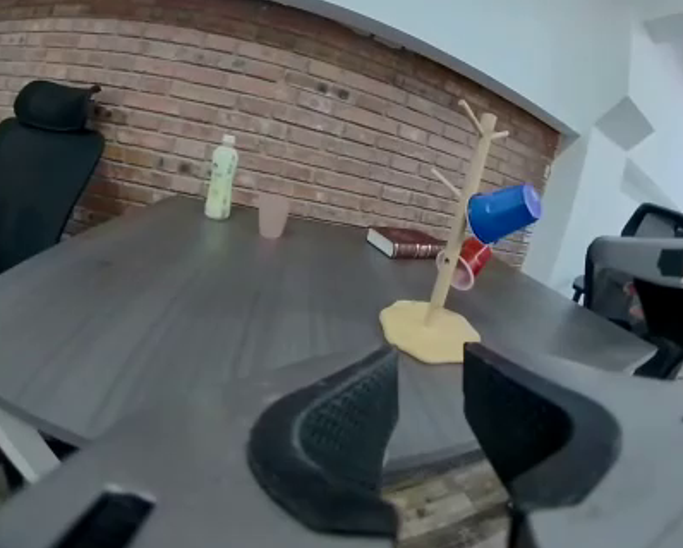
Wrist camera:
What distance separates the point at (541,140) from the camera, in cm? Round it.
About 86 centimeters

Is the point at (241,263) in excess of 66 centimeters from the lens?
No

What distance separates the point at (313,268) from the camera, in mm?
About 555 millimeters

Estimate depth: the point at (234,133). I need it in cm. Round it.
About 78 centimeters

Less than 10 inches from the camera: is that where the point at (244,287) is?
No

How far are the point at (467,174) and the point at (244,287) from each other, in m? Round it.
About 0.39 meters

